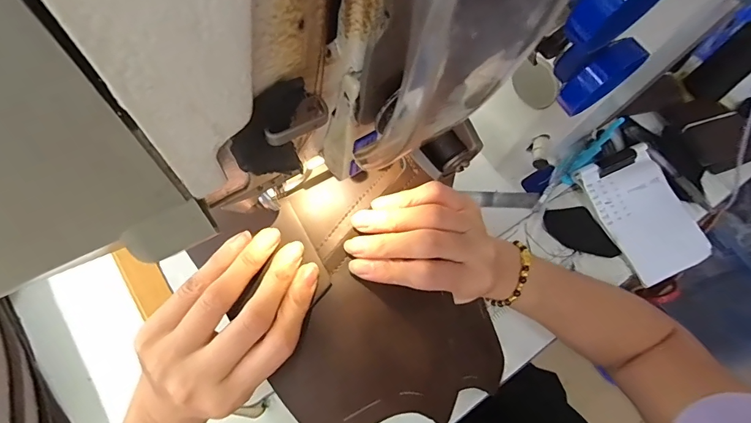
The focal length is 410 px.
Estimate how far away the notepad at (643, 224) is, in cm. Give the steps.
Edge pixels: (591, 163), (670, 277)
True size ≈ 15.6 cm
Size in the image = √((670 − 591)² + (277 − 163)²) = 139 px
Distance from the camera = focal length × true size / size in the image = 410 × 15.6 / 139 = 46.0 cm
